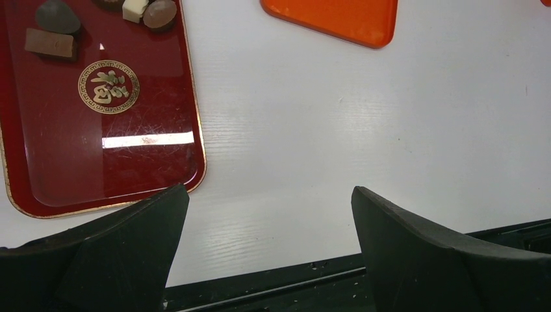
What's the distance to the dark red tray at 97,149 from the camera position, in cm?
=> 27.5
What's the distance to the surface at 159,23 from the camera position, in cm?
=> 28.4
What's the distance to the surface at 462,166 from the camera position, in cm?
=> 41.0
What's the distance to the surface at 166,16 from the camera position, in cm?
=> 28.5
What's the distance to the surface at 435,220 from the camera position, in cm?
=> 39.0
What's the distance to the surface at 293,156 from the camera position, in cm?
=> 33.5
